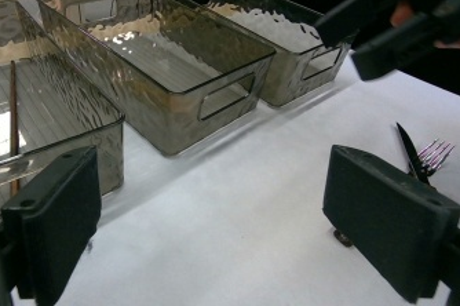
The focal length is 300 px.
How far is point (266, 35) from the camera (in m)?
0.52
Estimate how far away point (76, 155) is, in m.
0.09
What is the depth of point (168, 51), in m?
0.46
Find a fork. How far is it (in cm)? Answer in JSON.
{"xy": [434, 153], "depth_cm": 34.7}
